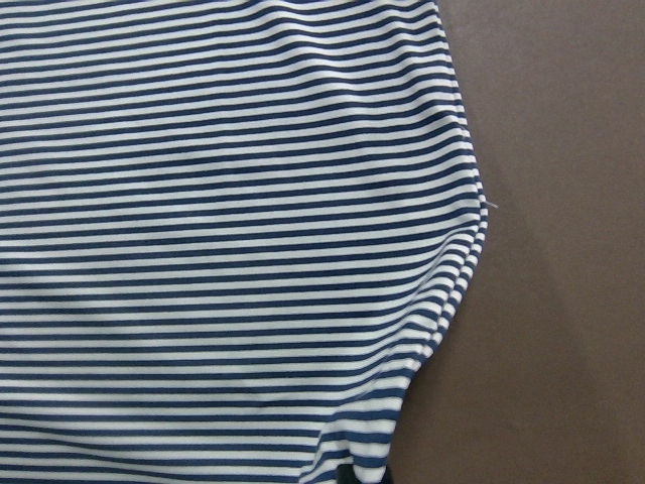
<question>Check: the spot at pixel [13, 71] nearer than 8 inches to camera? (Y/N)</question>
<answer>N</answer>
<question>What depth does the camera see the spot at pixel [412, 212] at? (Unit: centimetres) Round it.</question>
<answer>~22 centimetres</answer>
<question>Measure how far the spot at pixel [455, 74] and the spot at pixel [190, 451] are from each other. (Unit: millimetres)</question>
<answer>~211 millimetres</answer>
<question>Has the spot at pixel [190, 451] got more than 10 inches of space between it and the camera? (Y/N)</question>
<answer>N</answer>
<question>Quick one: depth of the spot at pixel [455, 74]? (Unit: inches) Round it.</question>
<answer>~9 inches</answer>
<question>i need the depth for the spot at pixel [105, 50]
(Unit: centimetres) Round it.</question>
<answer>~25 centimetres</answer>
